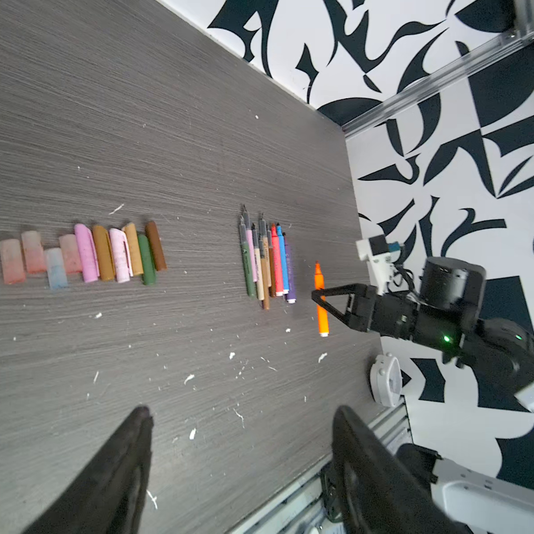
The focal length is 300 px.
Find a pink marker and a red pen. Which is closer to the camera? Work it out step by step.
Pink marker: at (82, 232), depth ≈ 31.5 cm
Red pen: at (275, 240), depth ≈ 53.7 cm
Compare the depths: 31.5 < 53.7
Answer: pink marker
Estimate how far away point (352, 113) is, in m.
0.879
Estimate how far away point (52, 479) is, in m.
0.267
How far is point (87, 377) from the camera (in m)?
0.301
